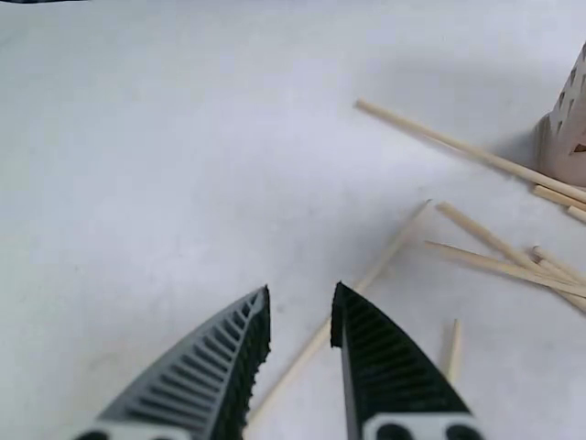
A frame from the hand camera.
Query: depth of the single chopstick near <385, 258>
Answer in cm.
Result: 22.8
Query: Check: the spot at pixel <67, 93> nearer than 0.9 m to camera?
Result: yes
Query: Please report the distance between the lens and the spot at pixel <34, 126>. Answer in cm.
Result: 32.7
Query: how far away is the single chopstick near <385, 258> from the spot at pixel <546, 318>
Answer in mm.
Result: 81
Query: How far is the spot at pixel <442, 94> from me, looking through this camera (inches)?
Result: 11.7
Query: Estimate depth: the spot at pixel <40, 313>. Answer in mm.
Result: 233
